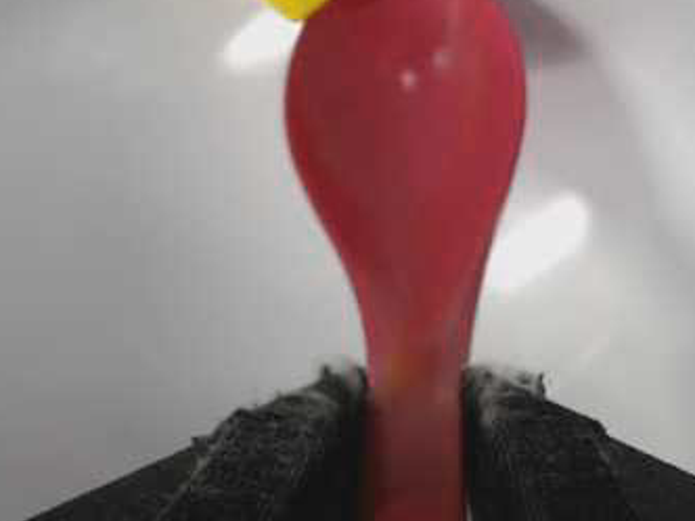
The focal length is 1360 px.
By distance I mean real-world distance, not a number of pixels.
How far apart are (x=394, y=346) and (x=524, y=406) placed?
0.82 inches

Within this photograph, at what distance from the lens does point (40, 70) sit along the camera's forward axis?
0.224 metres

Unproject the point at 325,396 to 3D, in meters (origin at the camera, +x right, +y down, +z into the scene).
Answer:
(-0.002, 0.014, 0.137)

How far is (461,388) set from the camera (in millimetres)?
146

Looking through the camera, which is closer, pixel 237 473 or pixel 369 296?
pixel 237 473

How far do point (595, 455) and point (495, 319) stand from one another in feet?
0.394

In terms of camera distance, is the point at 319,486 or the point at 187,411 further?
the point at 187,411

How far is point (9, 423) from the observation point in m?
0.225

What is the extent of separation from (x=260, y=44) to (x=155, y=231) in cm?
3.7

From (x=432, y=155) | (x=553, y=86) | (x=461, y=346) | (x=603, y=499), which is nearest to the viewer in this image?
(x=603, y=499)

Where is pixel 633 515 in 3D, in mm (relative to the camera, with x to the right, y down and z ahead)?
(20, 18, 95)

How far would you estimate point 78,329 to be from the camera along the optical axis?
0.234 metres

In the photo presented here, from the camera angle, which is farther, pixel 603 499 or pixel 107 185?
pixel 107 185

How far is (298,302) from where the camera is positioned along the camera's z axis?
24.1 cm

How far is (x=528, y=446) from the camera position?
0.384ft

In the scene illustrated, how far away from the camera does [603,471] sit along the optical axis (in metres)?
0.107

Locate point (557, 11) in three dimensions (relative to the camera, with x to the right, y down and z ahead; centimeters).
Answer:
(3.2, -3.7, 20.5)

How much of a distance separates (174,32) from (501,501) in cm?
13.7

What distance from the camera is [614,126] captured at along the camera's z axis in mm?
212

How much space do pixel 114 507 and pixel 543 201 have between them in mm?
138

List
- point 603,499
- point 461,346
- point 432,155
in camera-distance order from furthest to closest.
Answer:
point 432,155 → point 461,346 → point 603,499

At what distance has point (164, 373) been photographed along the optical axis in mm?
239
